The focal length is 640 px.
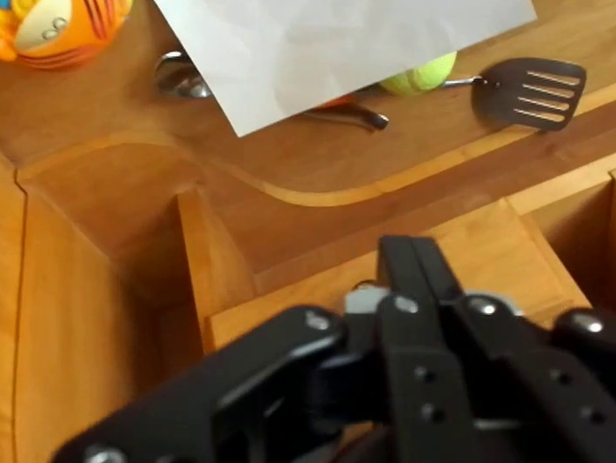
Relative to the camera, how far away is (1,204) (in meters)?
0.42

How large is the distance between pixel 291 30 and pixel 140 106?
5.47 inches

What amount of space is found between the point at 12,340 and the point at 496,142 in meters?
0.43

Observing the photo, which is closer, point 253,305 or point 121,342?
point 253,305

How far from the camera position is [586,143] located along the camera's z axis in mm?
595

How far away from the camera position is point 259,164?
1.756 feet

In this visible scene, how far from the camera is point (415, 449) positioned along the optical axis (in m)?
0.08

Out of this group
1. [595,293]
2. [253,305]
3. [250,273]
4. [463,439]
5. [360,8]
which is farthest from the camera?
[250,273]

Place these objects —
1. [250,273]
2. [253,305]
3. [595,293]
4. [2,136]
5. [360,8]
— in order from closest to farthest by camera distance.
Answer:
[360,8] < [253,305] < [2,136] < [595,293] < [250,273]

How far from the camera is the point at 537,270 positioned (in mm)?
369

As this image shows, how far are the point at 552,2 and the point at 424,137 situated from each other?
147 mm

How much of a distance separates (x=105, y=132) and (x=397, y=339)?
1.312 feet

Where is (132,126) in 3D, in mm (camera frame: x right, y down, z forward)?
(-131, -78, 469)

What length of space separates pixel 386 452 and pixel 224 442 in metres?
0.02

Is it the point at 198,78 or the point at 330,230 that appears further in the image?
the point at 330,230

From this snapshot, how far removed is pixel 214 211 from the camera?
538 millimetres

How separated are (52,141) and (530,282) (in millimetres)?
340

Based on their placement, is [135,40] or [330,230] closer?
[135,40]

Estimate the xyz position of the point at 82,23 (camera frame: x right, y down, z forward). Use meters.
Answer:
(-0.125, -0.114, 0.345)

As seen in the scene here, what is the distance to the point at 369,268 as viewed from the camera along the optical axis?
15.48 inches

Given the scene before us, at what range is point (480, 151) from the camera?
0.58 m

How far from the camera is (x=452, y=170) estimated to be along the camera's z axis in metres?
0.58

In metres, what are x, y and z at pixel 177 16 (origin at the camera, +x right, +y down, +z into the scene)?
(-0.083, -0.137, 0.398)
